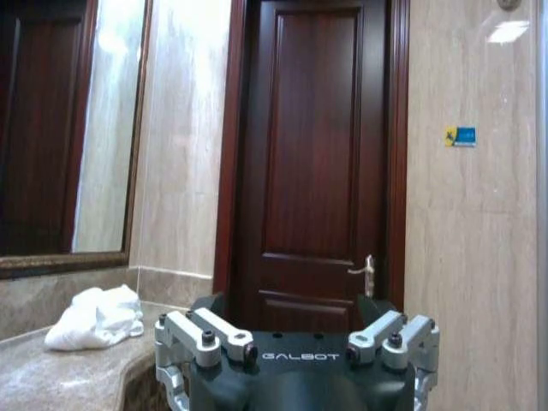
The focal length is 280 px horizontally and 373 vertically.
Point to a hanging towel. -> Not in frame.
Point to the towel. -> (96, 317)
